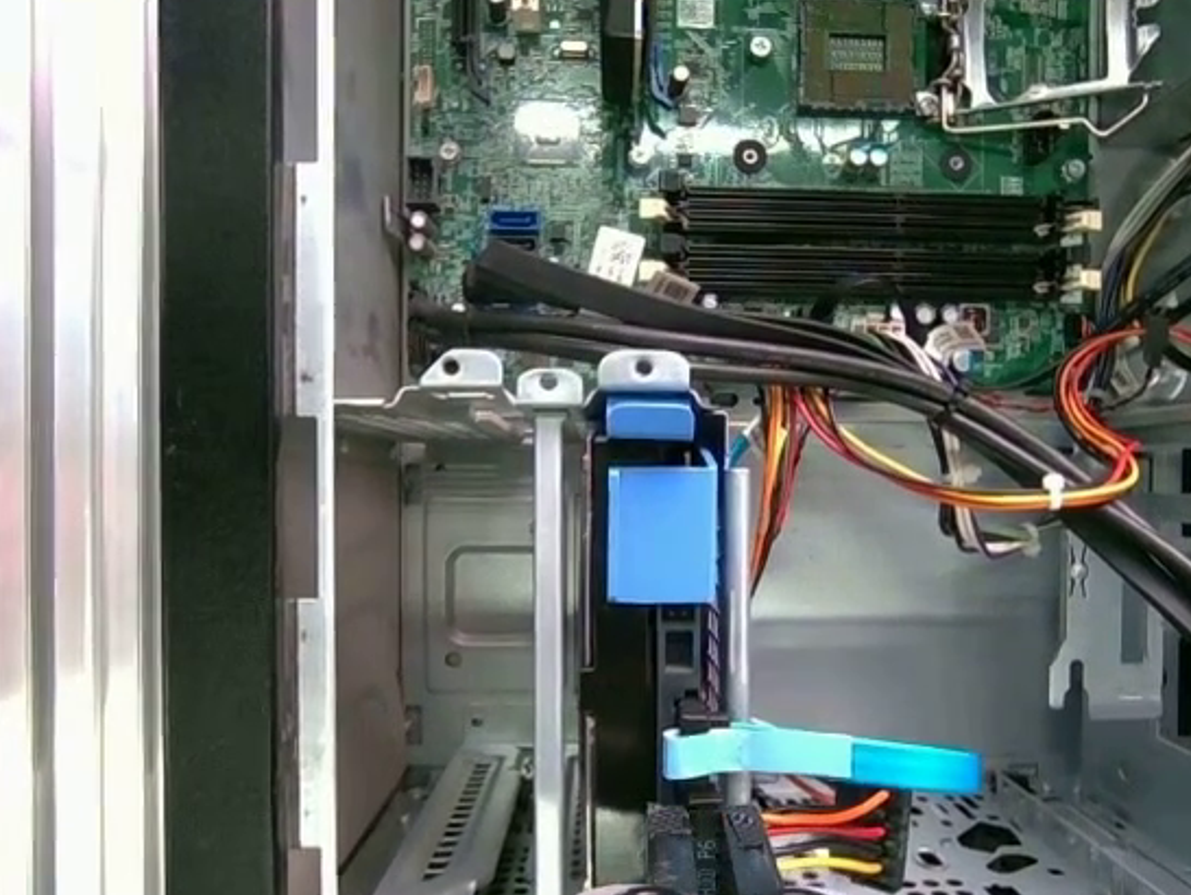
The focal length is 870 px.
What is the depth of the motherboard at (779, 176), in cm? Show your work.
Physical size ~ 24.2 cm
Endpoints: (408, 176), (1087, 176)
Size in pixels = 1087 - 408 = 679 px
Depth = focal length * physical size / size in pixels = 870 * 24.2 / 679 = 31.0 cm
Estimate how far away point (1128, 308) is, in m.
0.295
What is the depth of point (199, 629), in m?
0.143
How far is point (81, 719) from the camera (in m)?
0.313
